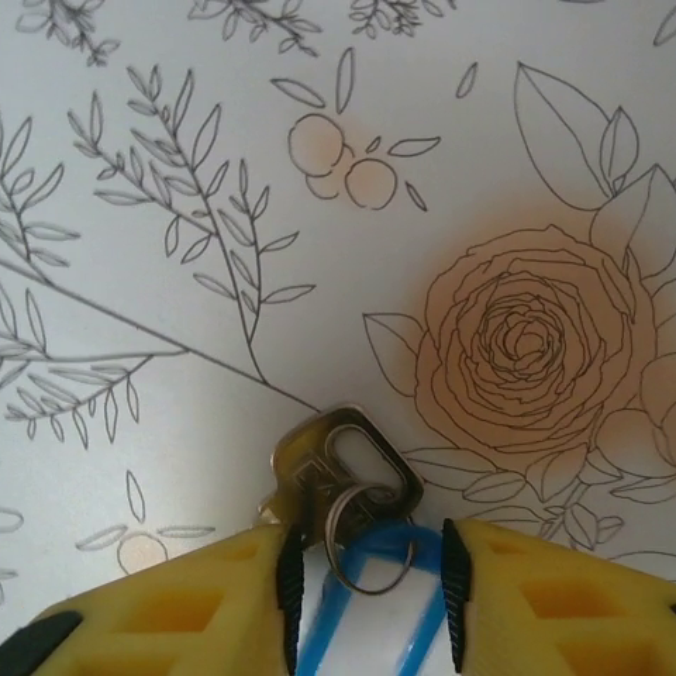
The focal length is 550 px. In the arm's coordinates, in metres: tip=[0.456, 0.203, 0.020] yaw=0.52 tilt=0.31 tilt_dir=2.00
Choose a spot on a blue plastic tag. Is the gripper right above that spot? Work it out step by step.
Blue plastic tag: at (371, 602)
Where the gripper would land: (372, 536)
Offset right in the image ≈ 0.000 m
Offset up in the image ≈ -0.014 m
Image right, in the arm's axes = (cos(yaw), sin(yaw)) = (cos(0.52), sin(0.52)) = (0.868, 0.497)
Image up, in the arm's axes = (-sin(yaw), cos(yaw)) = (-0.497, 0.868)
Move = offset right × image right + offset up × image up = 0.000 × (0.868, 0.497) + (-0.014) × (-0.497, 0.868) = (0.007, -0.012) m
Target = tip + move = (0.456, 0.203) + (0.007, -0.012) = (0.463, 0.191) m
Length of the move = √(0.007² + (-0.012)²) = 0.014 m
Lined up (within 0.02 m)? 0.014 < 0.02, so yes
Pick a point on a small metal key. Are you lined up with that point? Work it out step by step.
Small metal key: at (341, 469)
Where the gripper would land: (372, 536)
Offset right in the image ≈ -0.005 m
Offset up in the image ≈ 0.012 m
Image right, in the arm's axes = (cos(yaw), sin(yaw)) = (cos(0.52), sin(0.52)) = (0.868, 0.497)
Image up, in the arm's axes = (-sin(yaw), cos(yaw)) = (-0.497, 0.868)
Move = offset right × image right + offset up × image up = -0.005 × (0.868, 0.497) + 0.012 × (-0.497, 0.868) = (-0.010, 0.008) m
Target = tip + move = (0.456, 0.203) + (-0.010, 0.008) = (0.446, 0.211) m
Length of the move = √((-0.010)² + 0.008²) = 0.013 m
Lined up (within 0.02 m)? 0.013 < 0.02, so yes
